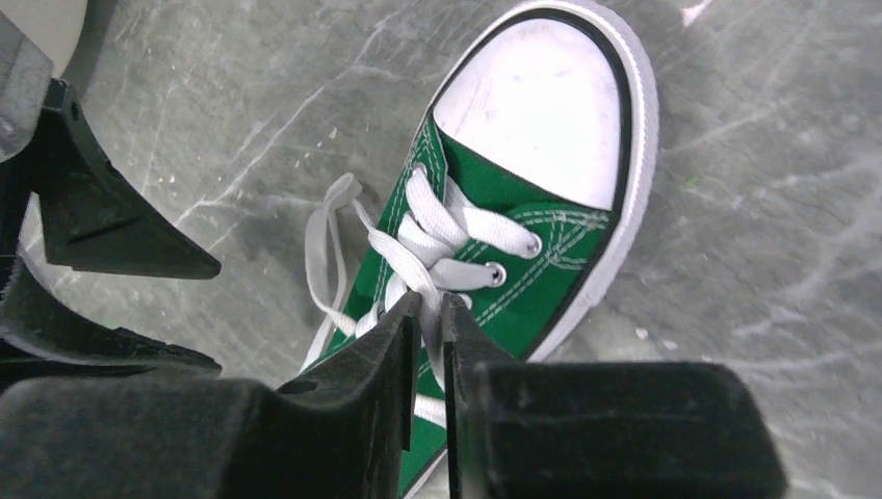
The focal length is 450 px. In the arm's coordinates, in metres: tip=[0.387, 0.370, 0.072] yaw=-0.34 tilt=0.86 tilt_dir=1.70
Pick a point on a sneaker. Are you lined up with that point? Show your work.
Sneaker: at (507, 226)
Where the gripper would land, going straight down: (499, 273)
Offset right in the image ≈ 0.021 m
Offset up in the image ≈ 0.025 m
Image right, in the arm's axes = (cos(yaw), sin(yaw)) = (cos(-0.34), sin(-0.34)) = (0.943, -0.333)
Image up, in the arm's axes = (-sin(yaw), cos(yaw)) = (0.333, 0.943)
Move = offset right * image right + offset up * image up = 0.021 * (0.943, -0.333) + 0.025 * (0.333, 0.943) = (0.028, 0.017) m
Target = tip + move = (0.387, 0.370) + (0.028, 0.017) = (0.415, 0.387) m
Distance to move = sqrt(0.028^2 + 0.017^2) = 0.033 m
Lined up (within 0.02 m)? 0.033 >= 0.02, so no
